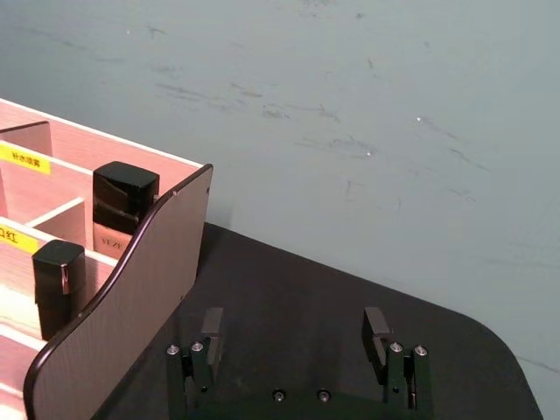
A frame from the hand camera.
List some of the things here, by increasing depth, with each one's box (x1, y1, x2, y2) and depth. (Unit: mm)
1. black cap bottle: [93, 161, 159, 258], 228 mm
2. wooden organizer shelf: [0, 100, 213, 420], 272 mm

